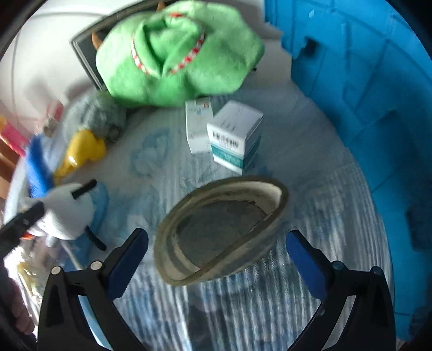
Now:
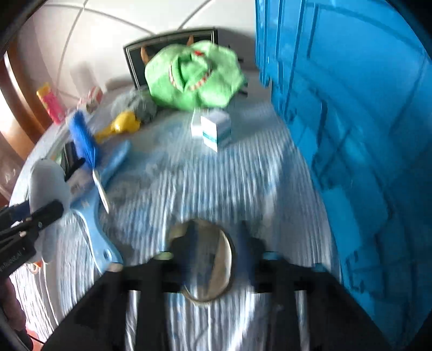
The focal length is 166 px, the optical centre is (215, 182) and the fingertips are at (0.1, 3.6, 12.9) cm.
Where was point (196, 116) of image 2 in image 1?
[193, 115]
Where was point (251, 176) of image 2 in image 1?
[302, 213]
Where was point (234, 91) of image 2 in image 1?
[251, 63]
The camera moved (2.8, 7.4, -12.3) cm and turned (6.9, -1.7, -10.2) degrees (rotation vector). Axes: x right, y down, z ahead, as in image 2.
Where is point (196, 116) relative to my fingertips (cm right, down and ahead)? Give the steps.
Match in image 1: (193, 115)
Lens distortion: too large to triangulate
Estimated depth ~ 30.0 cm
Right of the camera ~ -3.6 cm
Down from the camera ~ -12.8 cm
From the fingertips = (right, down, depth) - fingertips = (-3.6, -12.8, 30.0) - (0.1, 3.6, 12.9) = (-3.7, -16.4, 17.1) cm
If I closed now, would that point be between the fingertips? no
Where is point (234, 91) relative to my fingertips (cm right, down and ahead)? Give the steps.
Match in image 1: (251, 63)
Lens distortion: too large to triangulate
Estimated depth ~ 28.0 cm
Right of the camera ~ 3.6 cm
Down from the camera ~ -17.4 cm
From the fingertips = (right, down, depth) - fingertips = (3.6, -17.4, 28.0) - (0.1, 3.6, 12.9) = (3.5, -21.0, 15.1) cm
If I closed now, would that point be between the fingertips? no
